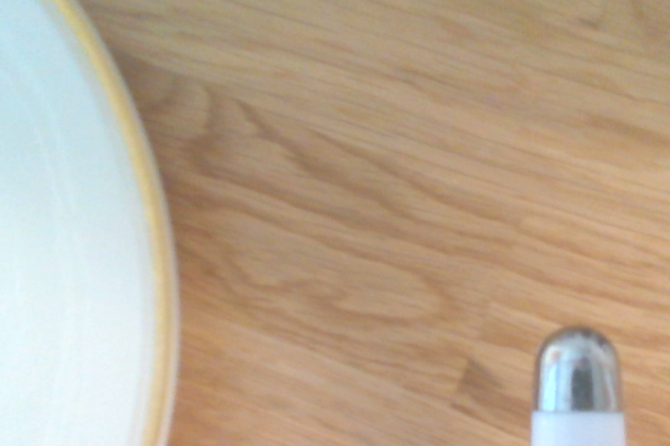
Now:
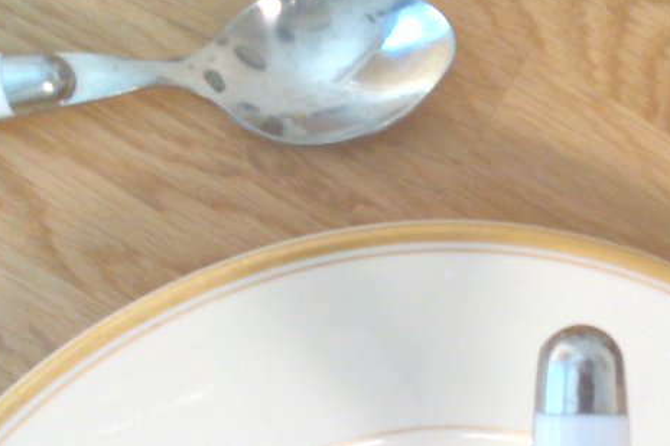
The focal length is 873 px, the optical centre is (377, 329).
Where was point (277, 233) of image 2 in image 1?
out of view
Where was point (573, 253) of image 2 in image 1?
out of view
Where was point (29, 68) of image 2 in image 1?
out of view
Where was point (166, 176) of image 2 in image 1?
out of view
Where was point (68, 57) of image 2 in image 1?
out of view
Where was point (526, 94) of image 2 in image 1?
out of view
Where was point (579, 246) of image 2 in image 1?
out of view
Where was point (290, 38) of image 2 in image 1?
out of view
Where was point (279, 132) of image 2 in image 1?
out of view
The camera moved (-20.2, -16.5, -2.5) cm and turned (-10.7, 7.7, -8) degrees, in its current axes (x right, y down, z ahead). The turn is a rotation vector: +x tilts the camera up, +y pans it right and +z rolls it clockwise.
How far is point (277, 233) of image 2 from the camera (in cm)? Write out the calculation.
Match in image 1: out of view, so can't triangulate
Estimated depth ≈ 19.9 cm
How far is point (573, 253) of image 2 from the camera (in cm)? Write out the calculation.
Match in image 1: out of view, so can't triangulate
Estimated depth ≈ 18.1 cm
